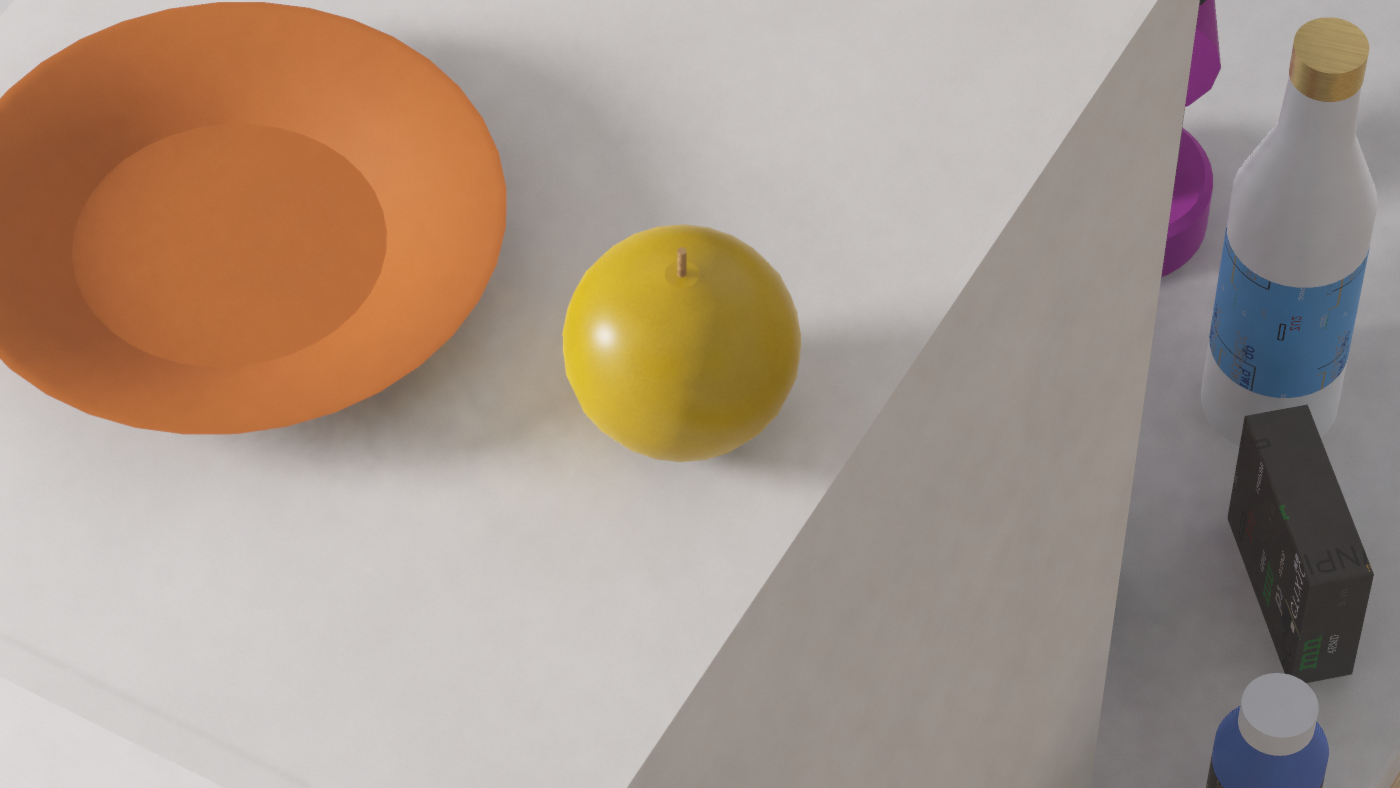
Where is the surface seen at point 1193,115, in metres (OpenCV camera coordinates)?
(0.227, -0.128, 2.039)

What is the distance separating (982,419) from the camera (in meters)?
1.390

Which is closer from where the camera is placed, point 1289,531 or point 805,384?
point 805,384

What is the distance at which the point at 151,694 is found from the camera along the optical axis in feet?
3.991

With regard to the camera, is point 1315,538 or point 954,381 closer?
point 954,381

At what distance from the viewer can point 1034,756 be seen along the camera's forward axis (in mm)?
1673

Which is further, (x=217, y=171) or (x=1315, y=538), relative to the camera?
(x=1315, y=538)

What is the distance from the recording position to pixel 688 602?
4.055 feet

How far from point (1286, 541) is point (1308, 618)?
1.28 inches

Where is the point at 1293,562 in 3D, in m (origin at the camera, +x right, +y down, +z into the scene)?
(0.242, 0.069, 1.806)

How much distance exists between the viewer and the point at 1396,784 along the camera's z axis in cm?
292.3

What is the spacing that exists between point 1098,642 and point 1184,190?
33.4cm

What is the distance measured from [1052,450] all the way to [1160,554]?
404 mm

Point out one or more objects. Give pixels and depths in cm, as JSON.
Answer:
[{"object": "bottle", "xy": [1295, 244], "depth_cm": 181.0}]

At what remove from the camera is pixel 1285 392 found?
188.6 centimetres

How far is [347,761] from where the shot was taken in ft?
3.949

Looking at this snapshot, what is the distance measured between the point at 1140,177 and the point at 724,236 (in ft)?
0.814

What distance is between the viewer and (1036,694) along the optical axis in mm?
1631
